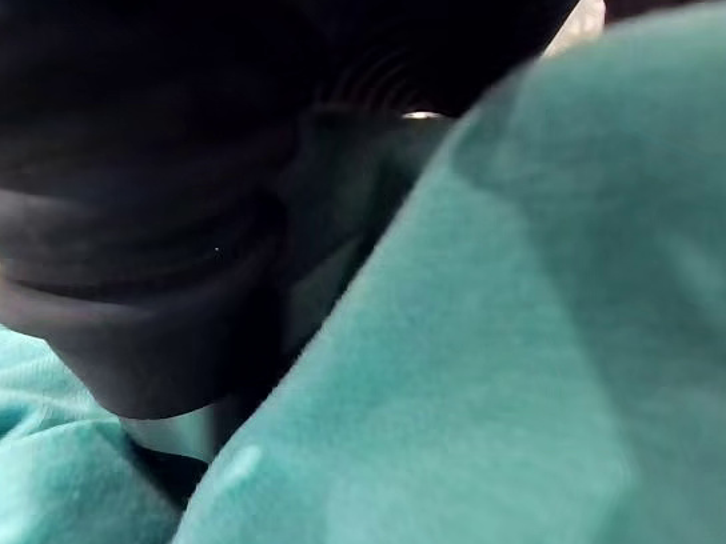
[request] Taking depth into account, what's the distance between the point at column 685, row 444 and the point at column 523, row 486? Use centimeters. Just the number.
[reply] 1.3
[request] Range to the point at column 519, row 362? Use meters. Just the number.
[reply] 0.039
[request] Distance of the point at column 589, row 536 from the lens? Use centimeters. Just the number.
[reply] 3.7
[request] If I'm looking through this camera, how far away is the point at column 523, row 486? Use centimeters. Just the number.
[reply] 3.7
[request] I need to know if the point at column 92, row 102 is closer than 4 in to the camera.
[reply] Yes
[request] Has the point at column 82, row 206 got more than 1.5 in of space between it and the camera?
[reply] Yes
